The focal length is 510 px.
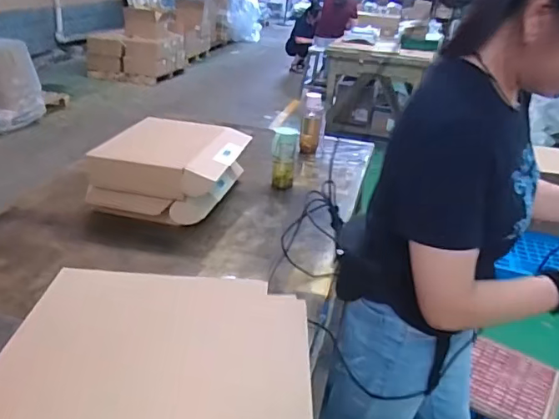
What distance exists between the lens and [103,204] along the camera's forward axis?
1252 mm

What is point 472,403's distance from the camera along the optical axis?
3.996ft

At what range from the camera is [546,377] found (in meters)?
1.328

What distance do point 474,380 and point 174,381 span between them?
0.905 metres

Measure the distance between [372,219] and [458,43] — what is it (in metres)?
0.311

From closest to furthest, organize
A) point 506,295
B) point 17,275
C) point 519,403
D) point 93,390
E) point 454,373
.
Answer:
point 93,390 < point 506,295 < point 17,275 < point 454,373 < point 519,403

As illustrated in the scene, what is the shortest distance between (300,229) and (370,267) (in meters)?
0.411

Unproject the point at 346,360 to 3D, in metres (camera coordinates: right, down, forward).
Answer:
(0.128, 0.289, 0.972)

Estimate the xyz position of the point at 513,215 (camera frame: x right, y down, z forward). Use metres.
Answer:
(0.350, 0.009, 0.762)

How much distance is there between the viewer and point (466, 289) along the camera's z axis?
721 mm

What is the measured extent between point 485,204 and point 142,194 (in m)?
0.790

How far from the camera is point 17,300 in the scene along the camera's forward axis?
0.987 metres

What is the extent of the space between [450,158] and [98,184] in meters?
0.846

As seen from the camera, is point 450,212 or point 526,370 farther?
point 526,370

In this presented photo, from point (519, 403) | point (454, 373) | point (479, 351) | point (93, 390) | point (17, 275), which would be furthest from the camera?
point (479, 351)

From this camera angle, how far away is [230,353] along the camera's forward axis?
0.736 m

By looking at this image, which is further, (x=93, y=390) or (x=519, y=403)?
(x=519, y=403)

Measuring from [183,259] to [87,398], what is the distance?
54.1cm

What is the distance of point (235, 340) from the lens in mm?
746

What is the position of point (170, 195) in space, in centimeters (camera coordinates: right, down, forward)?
(-25.7, -3.2, 120.1)

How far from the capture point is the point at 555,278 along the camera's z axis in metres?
0.723

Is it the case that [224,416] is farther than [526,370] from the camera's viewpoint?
No

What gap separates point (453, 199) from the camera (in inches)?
29.56
